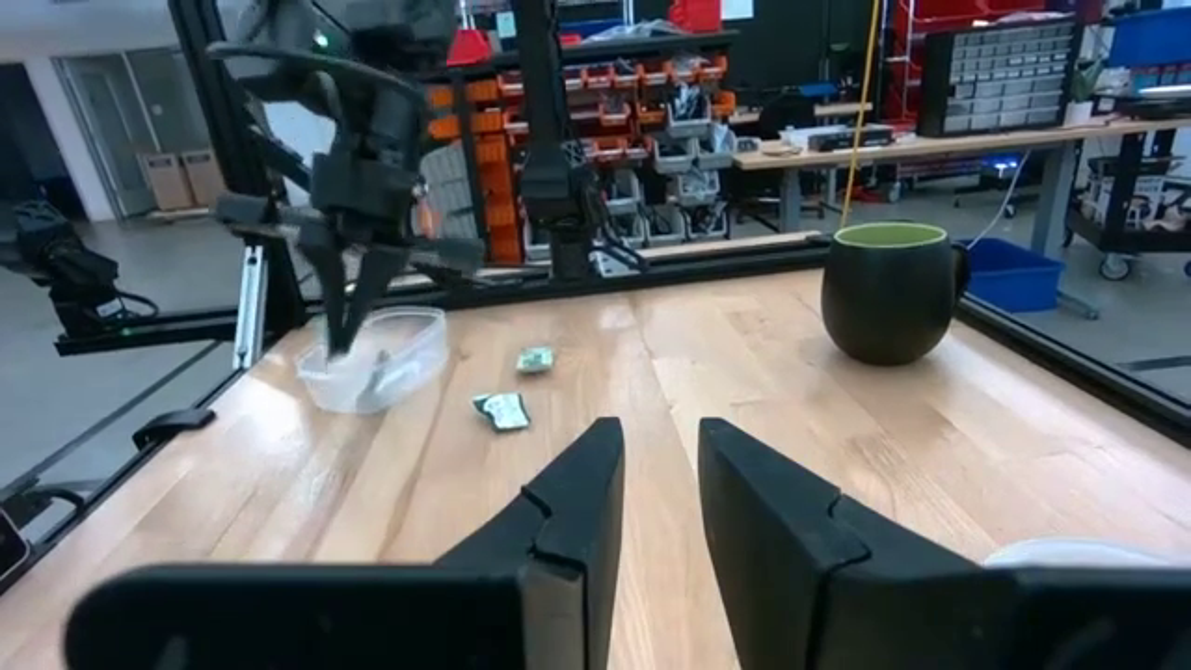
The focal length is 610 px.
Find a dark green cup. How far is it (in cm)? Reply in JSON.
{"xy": [899, 272], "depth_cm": 46.0}
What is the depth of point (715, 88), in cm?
229.4
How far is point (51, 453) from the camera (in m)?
2.262
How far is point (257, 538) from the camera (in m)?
0.374
